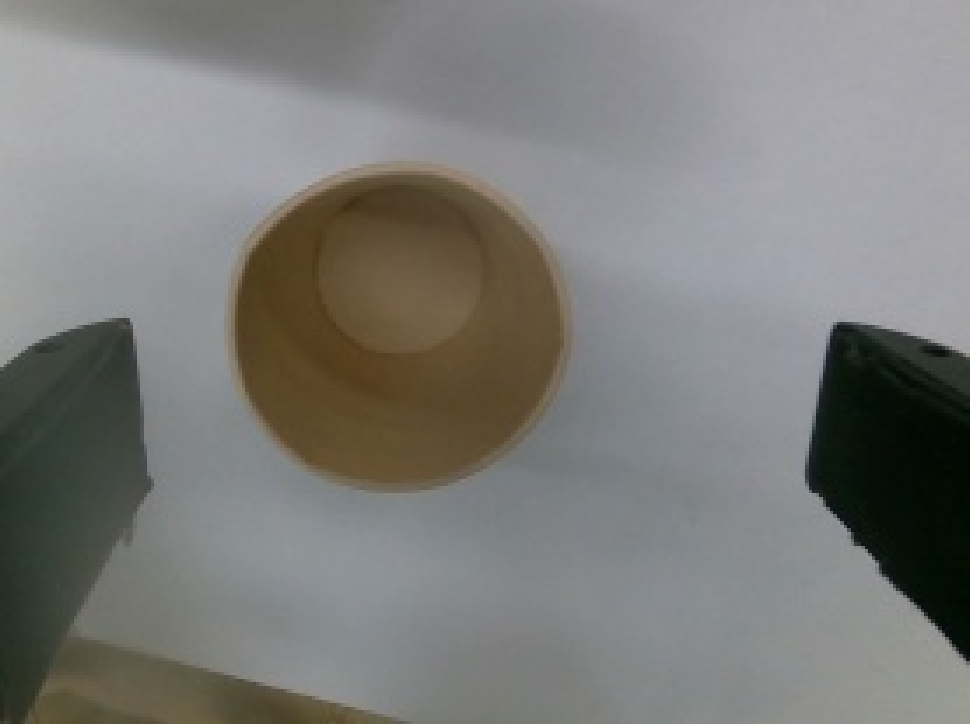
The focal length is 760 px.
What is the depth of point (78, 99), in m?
0.232
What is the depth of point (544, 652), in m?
0.272
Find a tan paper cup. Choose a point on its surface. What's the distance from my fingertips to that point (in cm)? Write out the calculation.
Where the fingertips would meet: pixel (465, 348), depth ≈ 11.2 cm
Tan paper cup: pixel (397, 295), depth ≈ 24.2 cm
Ahead = object depth - fingertip depth = 24.2 - 11.2 = 13.0 cm
Right of the fingertips ≈ -1.1 cm
Down from the fingertips ≈ -0.9 cm
Straight-line distance = √(ahead² + right² + down²) = √(13.0² + (-1.1)² + (-0.9)²) = 13.1 cm
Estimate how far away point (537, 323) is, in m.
0.183
